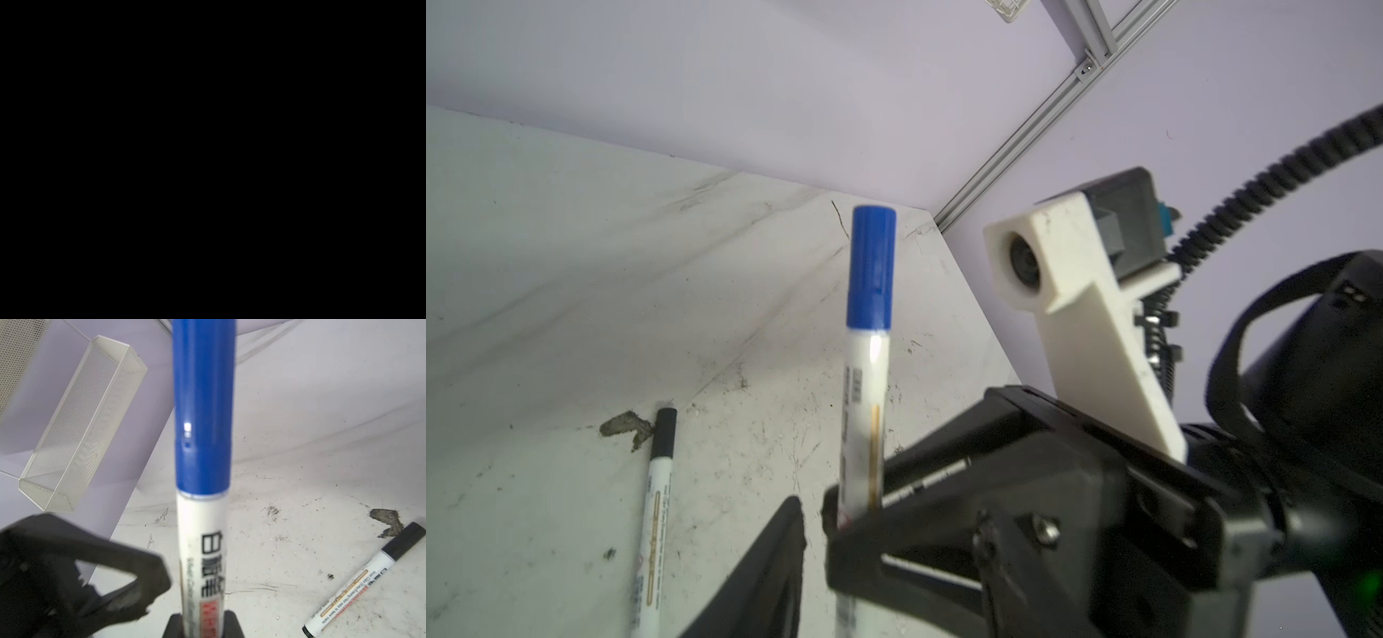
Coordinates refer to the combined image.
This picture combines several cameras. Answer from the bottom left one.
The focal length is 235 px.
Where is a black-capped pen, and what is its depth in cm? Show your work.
Pixel: (365, 581)
Opposite edges: (305, 634), (420, 525)
Apparent size = √((420 - 305)² + (634 - 525)²) = 158 px
Physical size ≈ 13.7 cm
Depth = focal length × physical size / apparent size = 235 × 13.7 / 158 = 20.4 cm
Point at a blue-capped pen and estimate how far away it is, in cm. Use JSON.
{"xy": [201, 534], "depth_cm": 5.5}
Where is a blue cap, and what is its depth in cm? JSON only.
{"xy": [203, 396], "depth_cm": 4.5}
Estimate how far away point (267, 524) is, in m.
0.312
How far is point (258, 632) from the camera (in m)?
0.272
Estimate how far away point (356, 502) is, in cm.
24.8
